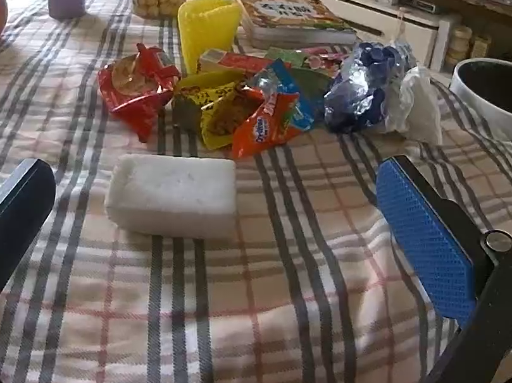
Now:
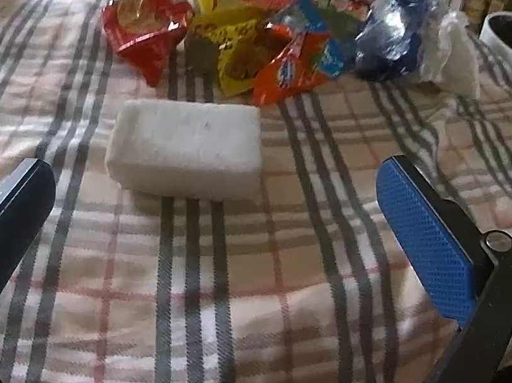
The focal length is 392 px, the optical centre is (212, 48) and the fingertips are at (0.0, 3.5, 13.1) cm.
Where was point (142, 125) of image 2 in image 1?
[135, 175]
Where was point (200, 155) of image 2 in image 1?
[185, 201]
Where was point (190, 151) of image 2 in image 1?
[175, 197]
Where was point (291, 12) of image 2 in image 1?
[266, 75]
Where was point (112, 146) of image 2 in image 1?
[110, 194]
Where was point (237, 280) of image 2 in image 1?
[215, 302]
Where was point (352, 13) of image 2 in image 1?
[325, 71]
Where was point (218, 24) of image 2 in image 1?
[200, 87]
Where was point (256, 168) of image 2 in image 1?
[232, 211]
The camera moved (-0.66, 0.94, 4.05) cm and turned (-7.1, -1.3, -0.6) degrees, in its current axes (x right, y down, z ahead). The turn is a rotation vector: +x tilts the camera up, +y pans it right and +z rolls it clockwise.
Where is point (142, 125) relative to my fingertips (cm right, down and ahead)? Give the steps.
Match in image 1: (135, 175)
Lens distortion: small
Without the rotation = (135, 175) rotated by (7.1, 1.3, 0.6) degrees = (145, 122)
Parallax in x = 145 − 142 = 3 px, too small to triangulate
Estimated depth ≈ 20.3 cm
Right of the camera = (x − centre x) × depth ÷ focal length = (142 − 212) × 20.3 ÷ 392 = -3.6 cm
Down from the camera = (y − centre y) × depth ÷ focal length = (125 − 48) × 20.3 ÷ 392 = 4.0 cm
Offset = (right, down, depth) − fingertips = (-3.6, 4.0, 20.3) − (0.0, 3.5, 13.1) = (-3.6, 0.5, 7.2) cm
Between the fingers? no
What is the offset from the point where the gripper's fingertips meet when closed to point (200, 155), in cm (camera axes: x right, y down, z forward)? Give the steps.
Match in image 1: (185, 201)
Lens distortion: small
Without the rotation = (185, 201) rotated by (7.1, 1.3, 0.6) degrees = (194, 147)
Parallax in y = 147 − 155 = -8 px, too small to triangulate
Estimated depth ≈ 18.9 cm
Right of the camera = (x − centre x) × depth ÷ focal length = (200 − 212) × 18.9 ÷ 392 = -0.6 cm
Down from the camera = (y − centre y) × depth ÷ focal length = (155 − 48) × 18.9 ÷ 392 = 5.2 cm
Offset = (right, down, depth) − fingertips = (-0.6, 5.2, 18.9) − (0.0, 3.5, 13.1) = (-0.6, 1.7, 5.8) cm
Between the fingers? no
